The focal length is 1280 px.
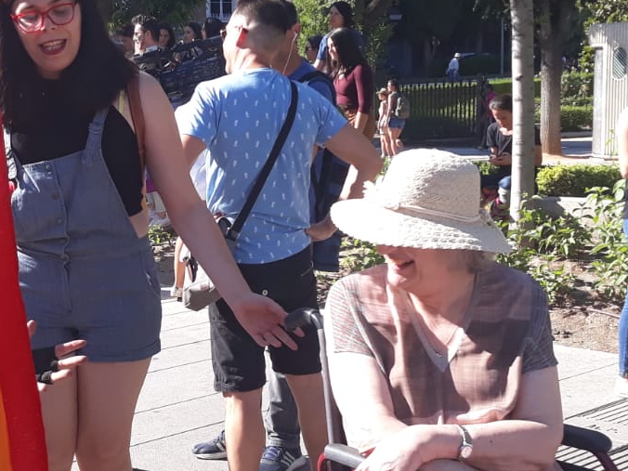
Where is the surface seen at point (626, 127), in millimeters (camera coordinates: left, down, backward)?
(-1528, -527, -6446)

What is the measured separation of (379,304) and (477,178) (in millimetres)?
397

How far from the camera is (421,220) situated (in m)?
3.14

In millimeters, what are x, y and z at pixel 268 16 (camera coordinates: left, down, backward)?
(162, -776, -4558)

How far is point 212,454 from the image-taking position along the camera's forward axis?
5.62 m

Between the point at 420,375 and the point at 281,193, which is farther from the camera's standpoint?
the point at 281,193

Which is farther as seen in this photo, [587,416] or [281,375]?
[587,416]

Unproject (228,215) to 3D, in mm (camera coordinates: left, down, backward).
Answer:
(304, -68, -4497)

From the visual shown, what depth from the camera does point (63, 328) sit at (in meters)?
3.31

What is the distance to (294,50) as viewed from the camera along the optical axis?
16.3 feet

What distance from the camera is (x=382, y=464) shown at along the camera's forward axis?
286 centimetres

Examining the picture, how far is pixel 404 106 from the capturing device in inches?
808

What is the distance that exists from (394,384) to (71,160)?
100 centimetres

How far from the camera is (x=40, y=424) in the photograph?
2129 mm

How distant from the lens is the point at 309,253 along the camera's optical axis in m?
4.70

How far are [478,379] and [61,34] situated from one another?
1.33m

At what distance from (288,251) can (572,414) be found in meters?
2.27

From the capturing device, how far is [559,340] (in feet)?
25.2

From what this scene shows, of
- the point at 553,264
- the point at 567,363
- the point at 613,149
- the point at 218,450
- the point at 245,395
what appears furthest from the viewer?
the point at 613,149

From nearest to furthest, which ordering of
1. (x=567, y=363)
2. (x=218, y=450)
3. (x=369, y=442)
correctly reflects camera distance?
(x=369, y=442) → (x=218, y=450) → (x=567, y=363)

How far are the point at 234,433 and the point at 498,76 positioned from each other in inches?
1664

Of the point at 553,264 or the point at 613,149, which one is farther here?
the point at 613,149

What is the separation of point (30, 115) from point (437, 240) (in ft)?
3.54
